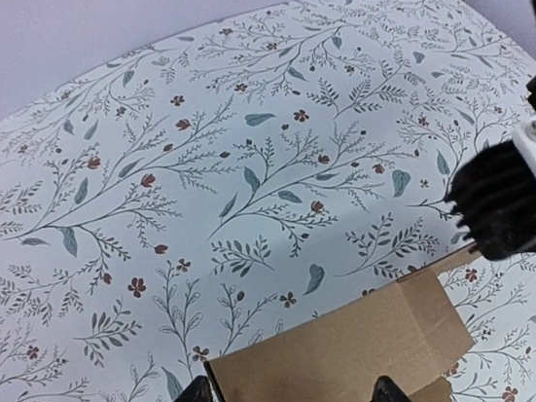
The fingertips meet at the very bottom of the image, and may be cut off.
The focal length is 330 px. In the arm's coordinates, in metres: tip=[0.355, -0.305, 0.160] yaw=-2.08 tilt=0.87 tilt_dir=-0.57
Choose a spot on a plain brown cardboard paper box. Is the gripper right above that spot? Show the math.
Plain brown cardboard paper box: at (293, 391)
Going straight down, the gripper lands at: (285, 386)
Gap right in the picture ≈ 0.004 m
Gap up in the picture ≈ -0.003 m
Picture right, in the arm's axes = (cos(yaw), sin(yaw)) = (cos(-2.08), sin(-2.08)) = (-0.487, -0.873)
Picture up, in the arm's axes = (-sin(yaw), cos(yaw)) = (0.873, -0.487)
Move = gap right × picture right + gap up × picture up = 0.004 × (-0.487, -0.873) + (-0.003) × (0.873, -0.487) = (-0.005, -0.002) m
New position = tip + move = (0.355, -0.305) + (-0.005, -0.002) = (0.350, -0.307) m
Length of the move = √((-0.005)² + (-0.002)²) = 0.005 m
Lined up (within 0.02 m)? 0.005 < 0.02, so yes
